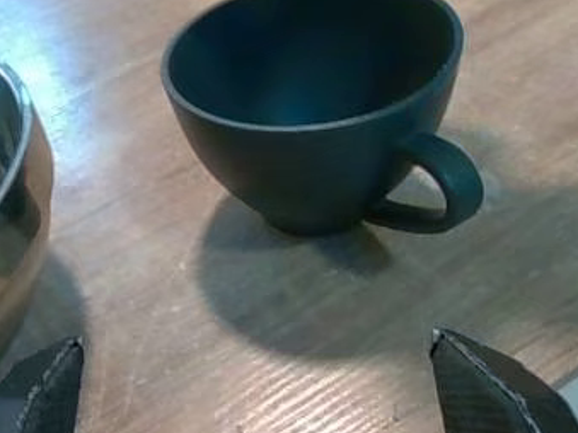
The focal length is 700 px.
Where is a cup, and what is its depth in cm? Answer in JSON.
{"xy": [311, 84], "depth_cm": 27.8}
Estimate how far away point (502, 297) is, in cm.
23.0
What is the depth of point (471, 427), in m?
0.093
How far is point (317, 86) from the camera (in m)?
0.278
